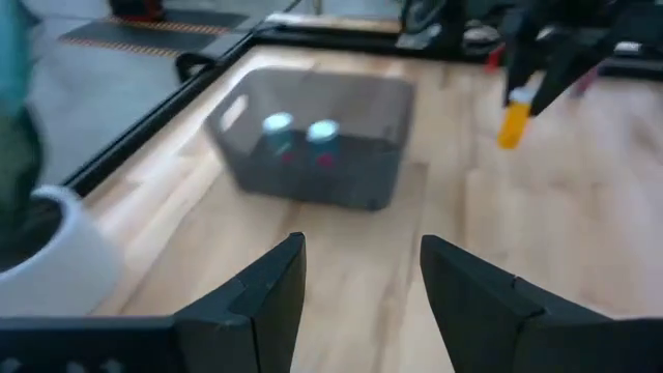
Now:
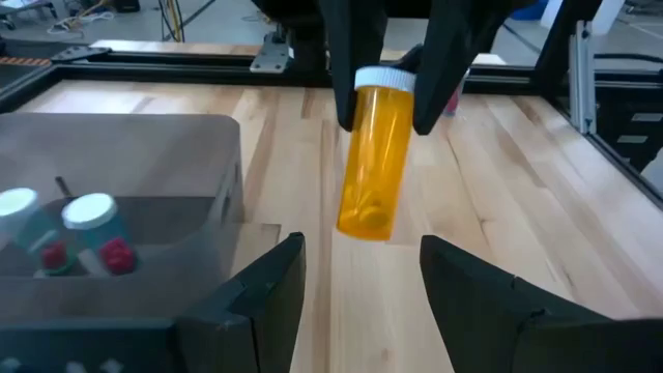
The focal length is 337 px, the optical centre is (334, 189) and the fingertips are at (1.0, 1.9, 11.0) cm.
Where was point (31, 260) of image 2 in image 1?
[273, 161]
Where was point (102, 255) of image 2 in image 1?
[317, 162]
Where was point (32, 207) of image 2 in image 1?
[288, 126]
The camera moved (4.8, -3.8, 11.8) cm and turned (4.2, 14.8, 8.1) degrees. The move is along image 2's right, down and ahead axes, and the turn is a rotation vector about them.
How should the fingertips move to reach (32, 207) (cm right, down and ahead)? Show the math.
Match in image 1: (288, 126)
Lens distortion: small
Corrected for the turn = (288, 126) rotated by (-4.2, -14.8, -8.1) degrees = (188, 162)
Parallax in x = 188 - 32 = 156 px
Pixels from centre = 188 - 334 = -146 px
Depth = (focal length · move right - pixels from centre · move ahead) / parallax = (337 · 4.8 - (-146) · 11.8) / 156 = (1617.6 - (-1722.8)) / 156 = 3340.4 / 156 = 21.4 cm
Right of the camera ≈ -19.5 cm
Down from the camera ≈ 1.2 cm
From the fingertips = (right, down, depth) - fingertips = (-19.5, 1.2, 21.4) - (1.0, 1.9, 11.0) = (-20.5, -0.7, 10.4) cm
Between the fingers? no
